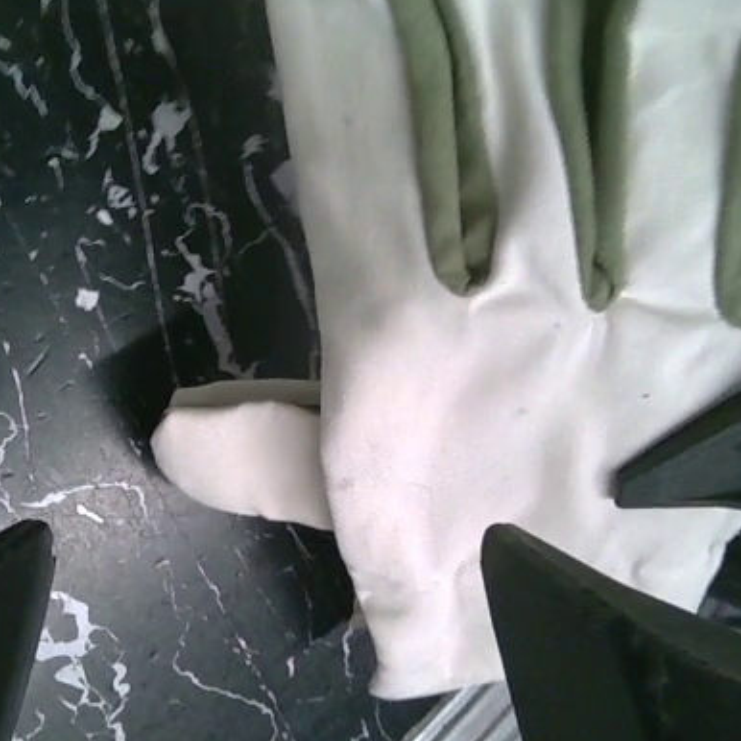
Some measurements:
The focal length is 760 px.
Nudging the glove at (594, 198) sideways with fingers on its left side in the camera's view: toward the gripper or away from the gripper?
Away from the gripper.

If only the left half of the picture were blacked out, would the glove at (594, 198) be mostly blacked out too?
No.

